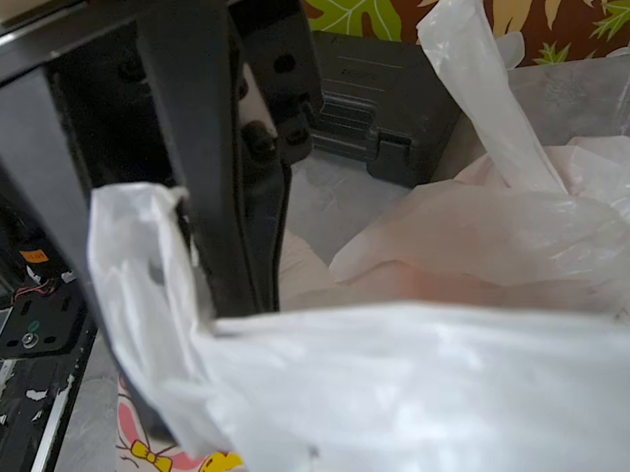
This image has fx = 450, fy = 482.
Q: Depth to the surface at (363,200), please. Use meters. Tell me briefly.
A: Looks like 0.494 m.
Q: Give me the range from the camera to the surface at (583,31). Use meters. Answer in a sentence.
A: It's roughly 0.656 m from the lens.
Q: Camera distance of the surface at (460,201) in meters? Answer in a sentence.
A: Its depth is about 0.281 m.
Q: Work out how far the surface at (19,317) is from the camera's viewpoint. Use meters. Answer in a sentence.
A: The surface at (19,317) sits about 0.432 m away.
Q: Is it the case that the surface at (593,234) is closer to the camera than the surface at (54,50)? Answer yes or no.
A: No
